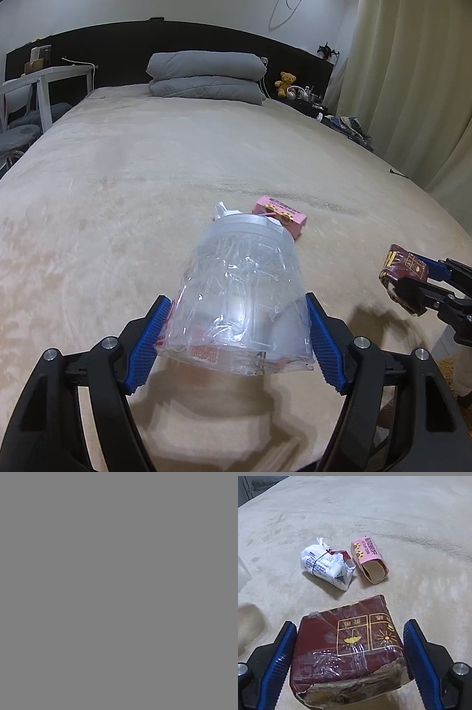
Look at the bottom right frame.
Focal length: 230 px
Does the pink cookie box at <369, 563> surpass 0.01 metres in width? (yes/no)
yes
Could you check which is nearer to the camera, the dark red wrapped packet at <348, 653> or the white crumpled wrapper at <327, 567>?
the dark red wrapped packet
